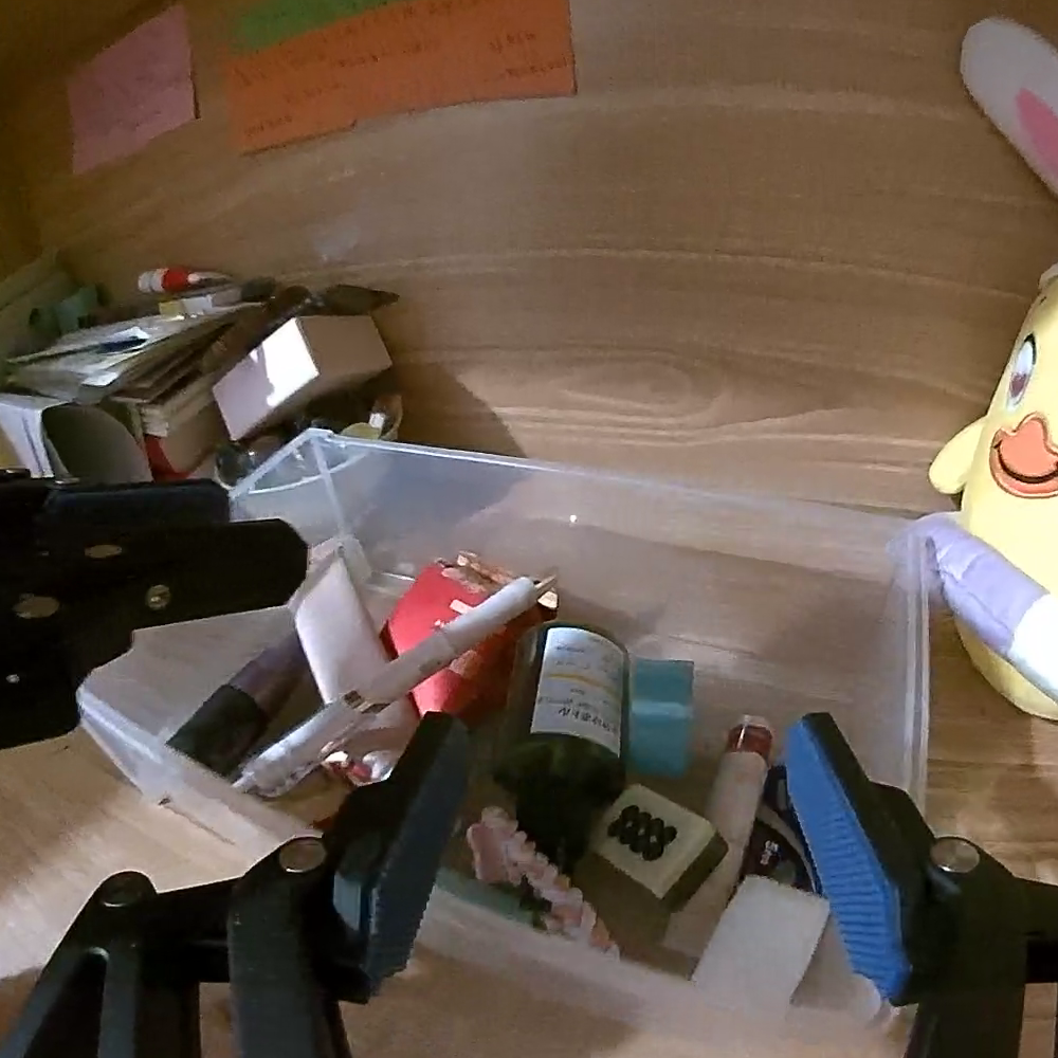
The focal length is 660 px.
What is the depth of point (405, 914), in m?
0.073
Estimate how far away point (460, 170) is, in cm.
26.9
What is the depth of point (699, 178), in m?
0.251
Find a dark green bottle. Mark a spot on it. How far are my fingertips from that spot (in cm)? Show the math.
Where the fingertips would meet: at (627, 747), depth ~ 12.9 cm
Dark green bottle: at (567, 701), depth ~ 18.6 cm
Ahead = object depth - fingertip depth = 18.6 - 12.9 = 5.7 cm
Right of the fingertips ~ -1.7 cm
Down from the fingertips ~ 0.2 cm
Total distance = sqrt(ahead**2 + right**2 + down**2) = sqrt(5.7**2 + (-1.7)**2 + 0.2**2) = 6.0 cm
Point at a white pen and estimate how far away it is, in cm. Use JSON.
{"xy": [285, 763], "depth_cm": 17.8}
